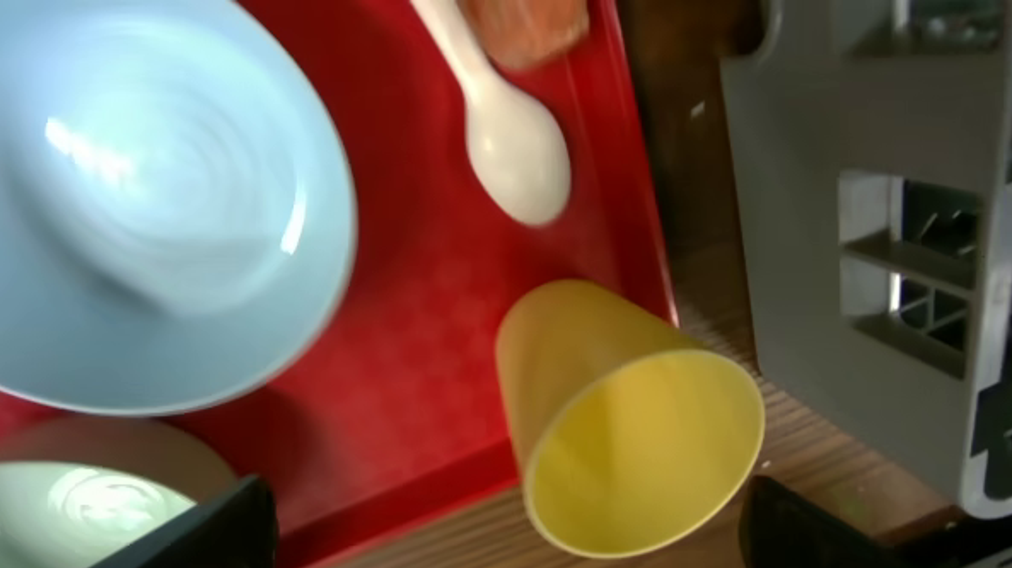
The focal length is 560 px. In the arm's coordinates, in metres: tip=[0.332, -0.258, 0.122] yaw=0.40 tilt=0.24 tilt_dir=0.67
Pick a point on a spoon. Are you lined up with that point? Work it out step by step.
Spoon: pixel (512, 127)
Where the gripper would land: (432, 271)
Gap right in the image ≈ 0.029 m
Gap up in the image ≈ 0.053 m
Image right, in the arm's axes = (cos(yaw), sin(yaw)) = (cos(0.40), sin(0.40)) = (0.921, 0.389)
Image up, in the arm's axes = (-sin(yaw), cos(yaw)) = (-0.389, 0.921)
Move = gap right · image right + gap up · image up = 0.029 · (0.921, 0.389) + 0.053 · (-0.389, 0.921) = (0.006, 0.060) m
Target = tip + move = (0.332, -0.258) + (0.006, 0.060) = (0.338, -0.198) m
Distance to move = √(0.006² + 0.060²) = 0.060 m
Lined up (within 0.02 m)? 0.060 ≥ 0.02, so no
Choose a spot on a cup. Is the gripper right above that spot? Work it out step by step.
Cup: pixel (639, 425)
Where the gripper would land: (432, 271)
Gap right in the image ≈ 0.066 m
Gap up in the image ≈ -0.046 m
Image right, in the arm's axes = (cos(yaw), sin(yaw)) = (cos(0.40), sin(0.40)) = (0.921, 0.389)
Image up, in the arm's axes = (-sin(yaw), cos(yaw)) = (-0.389, 0.921)
Move = gap right · image right + gap up · image up = 0.066 · (0.921, 0.389) + (-0.046) · (-0.389, 0.921) = (0.079, -0.017) m
Target = tip + move = (0.332, -0.258) + (0.079, -0.017) = (0.411, -0.275) m
Distance to move = √(0.079² + (-0.017)²) = 0.081 m
Lined up (within 0.02 m)? 0.081 ≥ 0.02, so no
